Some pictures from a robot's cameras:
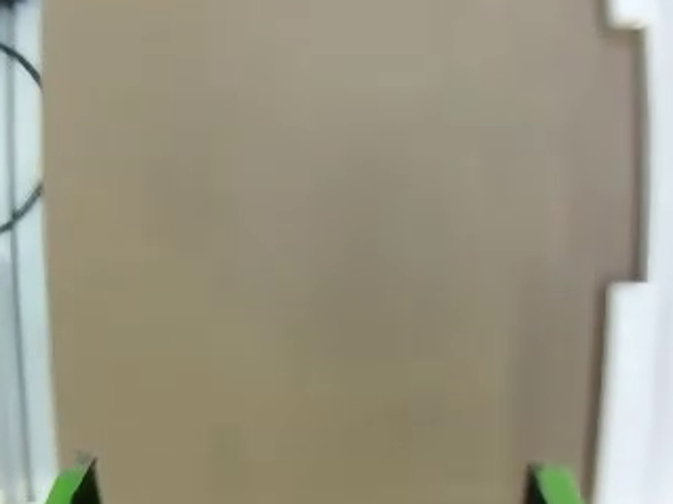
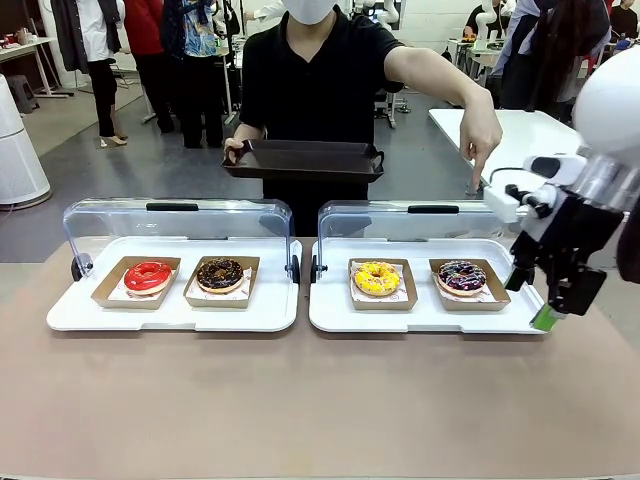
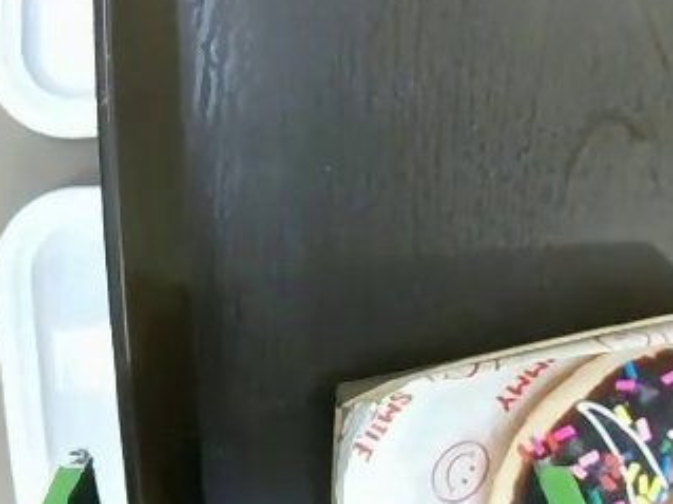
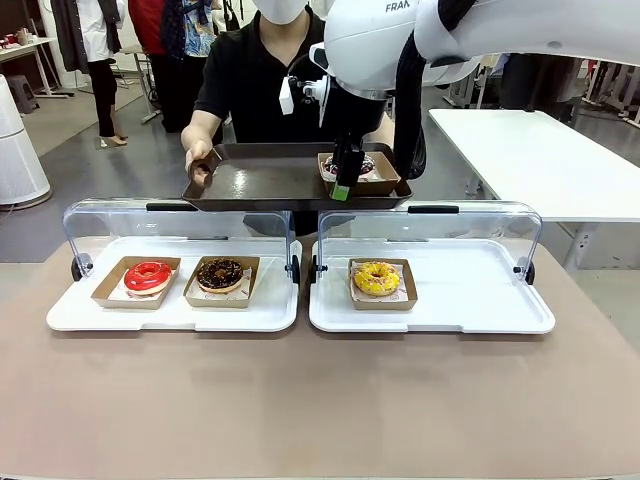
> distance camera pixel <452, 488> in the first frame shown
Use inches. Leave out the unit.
12.5
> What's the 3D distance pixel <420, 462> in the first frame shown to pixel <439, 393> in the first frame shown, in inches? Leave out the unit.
1.3
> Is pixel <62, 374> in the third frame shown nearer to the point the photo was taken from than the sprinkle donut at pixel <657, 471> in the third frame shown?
No.
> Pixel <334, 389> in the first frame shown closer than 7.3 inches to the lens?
No.
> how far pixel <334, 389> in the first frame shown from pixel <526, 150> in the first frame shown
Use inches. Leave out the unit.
5.0
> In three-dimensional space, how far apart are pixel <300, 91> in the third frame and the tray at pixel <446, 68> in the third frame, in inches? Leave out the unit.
1.4
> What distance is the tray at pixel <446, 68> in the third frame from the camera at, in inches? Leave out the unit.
6.8
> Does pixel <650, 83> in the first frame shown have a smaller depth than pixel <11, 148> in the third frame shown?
Yes.
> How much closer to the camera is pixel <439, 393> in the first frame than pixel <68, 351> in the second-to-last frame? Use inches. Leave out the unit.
2.6
